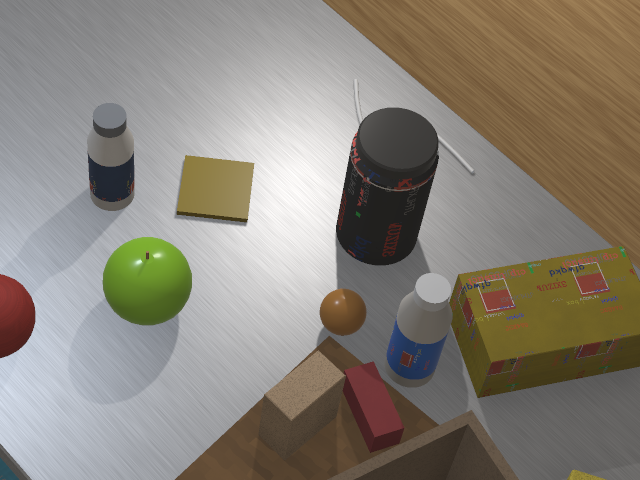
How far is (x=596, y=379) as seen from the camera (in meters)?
1.301

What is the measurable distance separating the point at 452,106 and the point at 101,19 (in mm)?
439

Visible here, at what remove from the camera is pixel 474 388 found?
128.0 cm

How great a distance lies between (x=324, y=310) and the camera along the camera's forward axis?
4.182 ft

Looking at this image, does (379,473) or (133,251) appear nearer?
(379,473)

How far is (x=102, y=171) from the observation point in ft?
4.277

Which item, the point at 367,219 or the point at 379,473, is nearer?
the point at 379,473

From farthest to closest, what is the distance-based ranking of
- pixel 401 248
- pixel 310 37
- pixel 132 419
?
pixel 310 37
pixel 401 248
pixel 132 419

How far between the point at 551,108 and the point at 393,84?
0.623ft

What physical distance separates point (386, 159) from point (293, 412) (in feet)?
0.773

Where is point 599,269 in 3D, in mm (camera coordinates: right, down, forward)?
(255, 27, 1291)

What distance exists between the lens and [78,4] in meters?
1.500

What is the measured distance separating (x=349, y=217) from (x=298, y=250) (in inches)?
2.80

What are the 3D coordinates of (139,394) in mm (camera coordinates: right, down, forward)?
(-159, 136, 1246)

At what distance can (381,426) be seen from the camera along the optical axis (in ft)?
3.987

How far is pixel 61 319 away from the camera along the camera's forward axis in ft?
4.202

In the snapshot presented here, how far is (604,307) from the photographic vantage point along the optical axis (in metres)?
1.268
